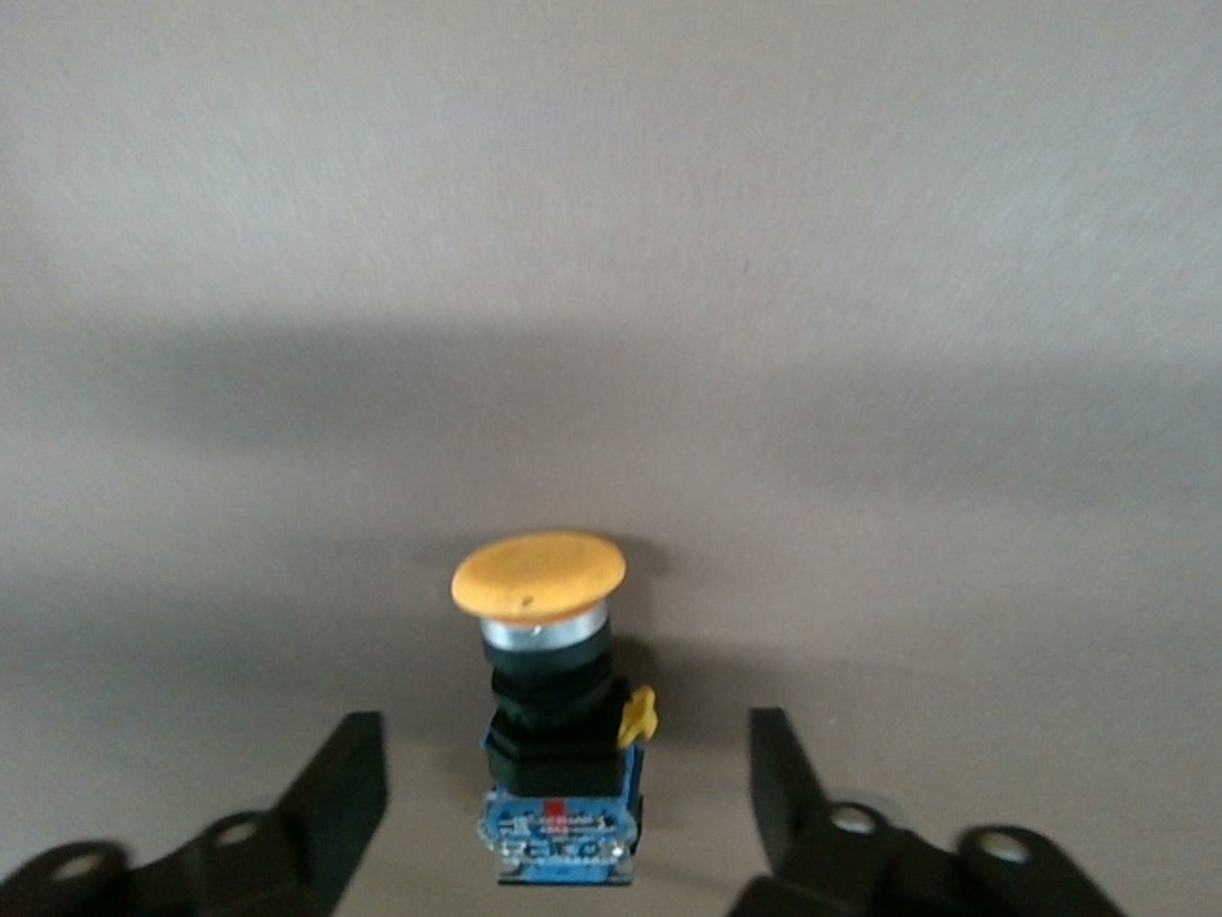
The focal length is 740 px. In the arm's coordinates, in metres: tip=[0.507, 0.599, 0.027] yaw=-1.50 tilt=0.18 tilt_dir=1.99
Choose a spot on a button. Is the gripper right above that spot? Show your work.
Button: pixel (548, 709)
Spot straight below the gripper: (566, 730)
Gap right in the picture ≈ -0.002 m
Gap up in the picture ≈ 0.007 m
Picture right, in the arm's axes = (cos(yaw), sin(yaw)) = (cos(-1.50), sin(-1.50)) = (0.071, -0.997)
Picture up, in the arm's axes = (-sin(yaw), cos(yaw)) = (0.997, 0.071)
Move = gap right * picture right + gap up * picture up = -0.002 * (0.071, -0.997) + 0.007 * (0.997, 0.071) = (0.007, 0.002) m
Goal = tip + move = (0.507, 0.599) + (0.007, 0.002) = (0.514, 0.601) m
Distance to move = sqrt(0.007^2 + 0.002^2) = 0.007 m
Lined up (within 0.02 m)? 0.007 < 0.02, so yes
